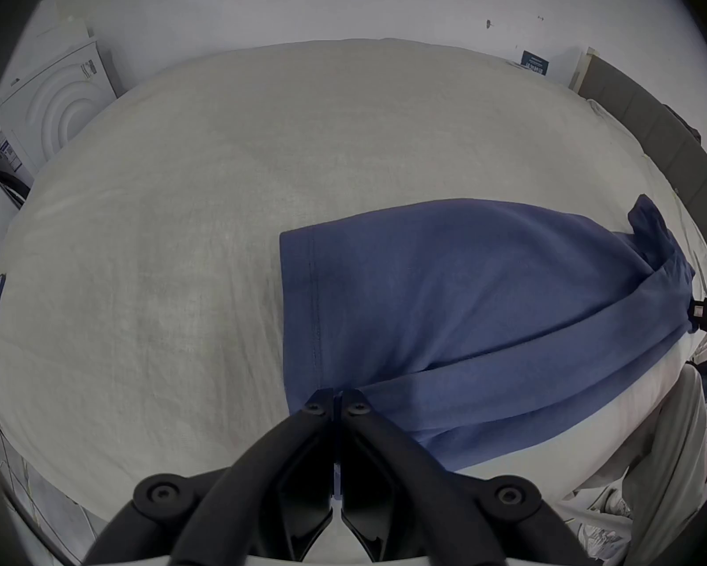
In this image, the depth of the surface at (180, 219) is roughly 164 mm.
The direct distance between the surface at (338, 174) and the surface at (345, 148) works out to 39 mm.
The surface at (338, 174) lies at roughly 191 mm from the camera.
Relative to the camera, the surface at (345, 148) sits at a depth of 208 mm.
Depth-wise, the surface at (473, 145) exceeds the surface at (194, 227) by 72 mm.
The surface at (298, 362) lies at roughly 123 mm from the camera.
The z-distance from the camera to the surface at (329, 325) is 132 mm.
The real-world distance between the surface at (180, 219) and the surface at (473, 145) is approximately 299 mm.
